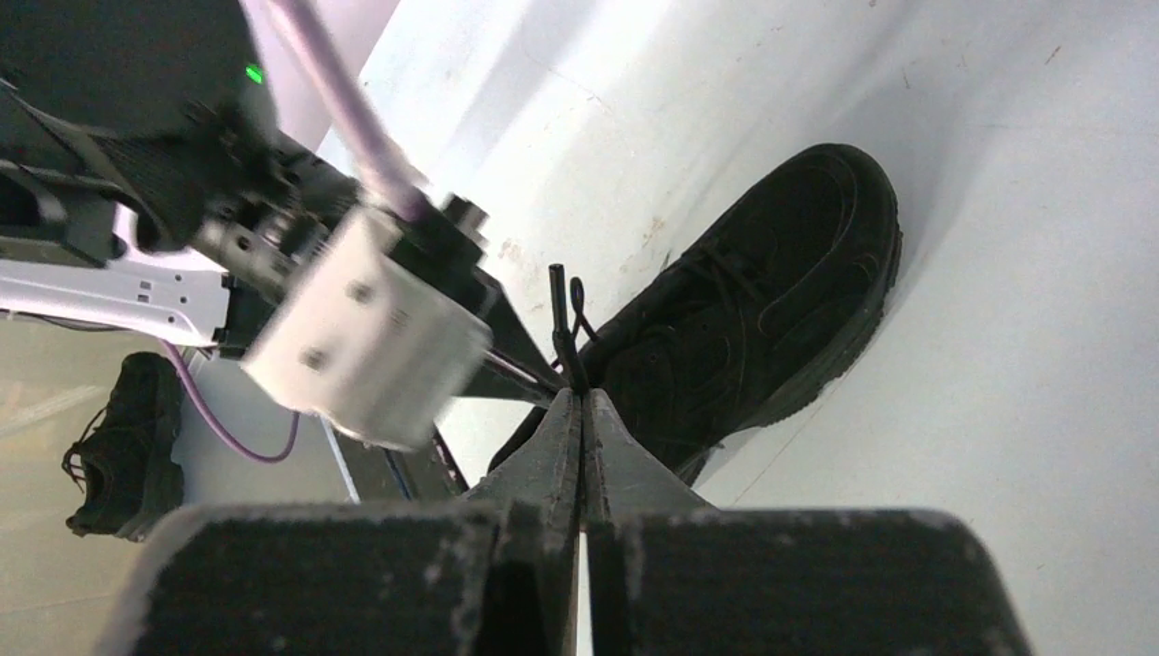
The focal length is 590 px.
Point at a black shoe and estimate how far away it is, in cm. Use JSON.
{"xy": [126, 470], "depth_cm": 80.3}
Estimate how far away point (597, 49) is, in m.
0.490
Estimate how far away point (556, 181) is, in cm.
49.5
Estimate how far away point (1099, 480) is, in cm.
26.1
